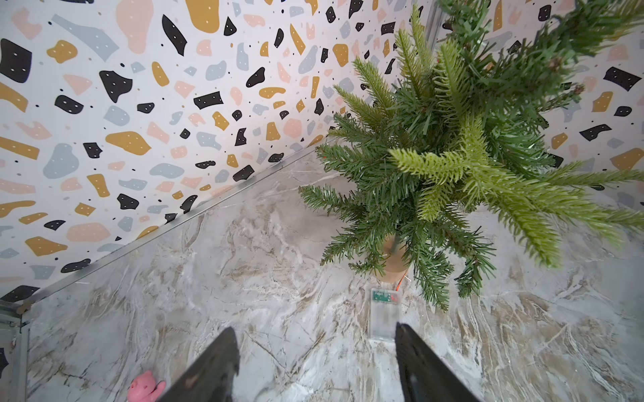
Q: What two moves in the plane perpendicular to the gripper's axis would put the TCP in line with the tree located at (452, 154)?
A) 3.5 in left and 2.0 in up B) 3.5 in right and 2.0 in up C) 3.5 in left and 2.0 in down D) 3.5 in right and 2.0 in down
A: B
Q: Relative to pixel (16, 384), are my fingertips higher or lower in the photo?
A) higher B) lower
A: A
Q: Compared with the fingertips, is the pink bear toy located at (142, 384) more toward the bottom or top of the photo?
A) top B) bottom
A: B
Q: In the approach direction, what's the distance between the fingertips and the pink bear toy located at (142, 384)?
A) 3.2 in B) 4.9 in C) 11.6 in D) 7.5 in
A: B
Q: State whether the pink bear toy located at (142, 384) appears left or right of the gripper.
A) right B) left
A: B
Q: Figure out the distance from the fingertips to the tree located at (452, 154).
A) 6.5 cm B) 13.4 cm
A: B
